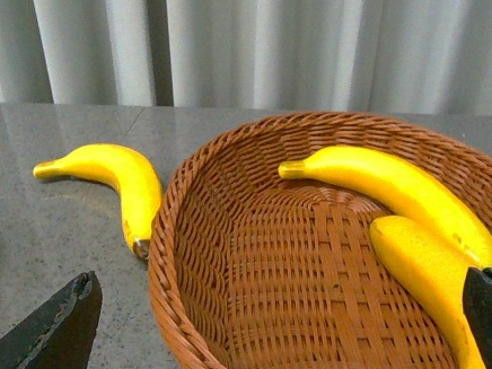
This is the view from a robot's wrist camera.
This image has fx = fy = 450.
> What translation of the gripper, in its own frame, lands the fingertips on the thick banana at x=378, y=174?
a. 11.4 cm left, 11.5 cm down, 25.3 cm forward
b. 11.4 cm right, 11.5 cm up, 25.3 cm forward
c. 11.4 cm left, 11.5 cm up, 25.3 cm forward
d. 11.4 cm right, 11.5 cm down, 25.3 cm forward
d
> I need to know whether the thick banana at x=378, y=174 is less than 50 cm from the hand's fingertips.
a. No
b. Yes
b
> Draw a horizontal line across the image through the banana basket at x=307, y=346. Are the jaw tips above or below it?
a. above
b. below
a
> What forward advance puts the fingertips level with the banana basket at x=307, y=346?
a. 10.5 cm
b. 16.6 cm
a
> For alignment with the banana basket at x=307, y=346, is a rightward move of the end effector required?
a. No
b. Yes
b
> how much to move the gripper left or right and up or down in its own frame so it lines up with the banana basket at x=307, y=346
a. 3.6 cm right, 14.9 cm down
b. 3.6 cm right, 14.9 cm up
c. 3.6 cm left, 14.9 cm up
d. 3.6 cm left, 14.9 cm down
a
